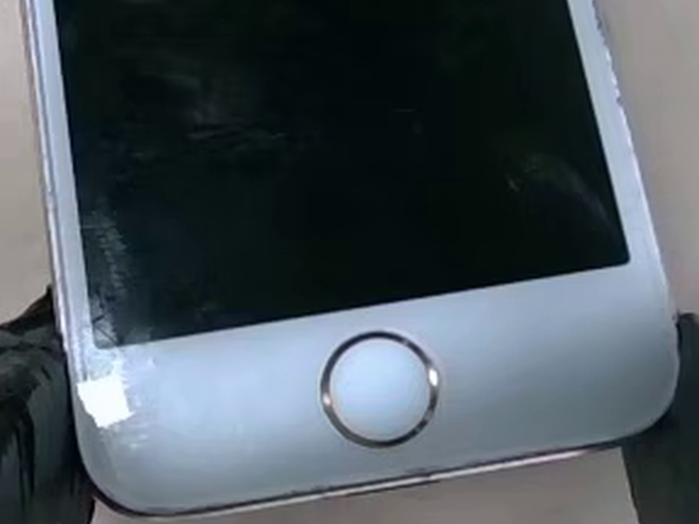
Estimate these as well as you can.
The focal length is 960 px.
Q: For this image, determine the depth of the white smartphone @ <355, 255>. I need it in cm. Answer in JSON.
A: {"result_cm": 8.7}
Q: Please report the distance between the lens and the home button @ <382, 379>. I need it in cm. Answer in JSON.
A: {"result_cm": 8.5}
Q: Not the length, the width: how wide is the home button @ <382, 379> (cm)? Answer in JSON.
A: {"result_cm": 1.0}
